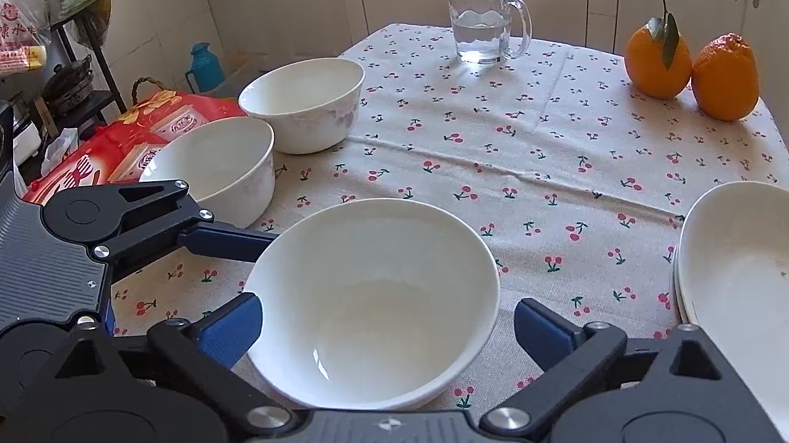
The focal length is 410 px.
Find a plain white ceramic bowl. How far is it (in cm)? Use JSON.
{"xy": [316, 113], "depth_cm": 29.4}
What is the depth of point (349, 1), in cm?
130.6
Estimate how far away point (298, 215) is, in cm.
29.1
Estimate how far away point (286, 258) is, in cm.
17.2
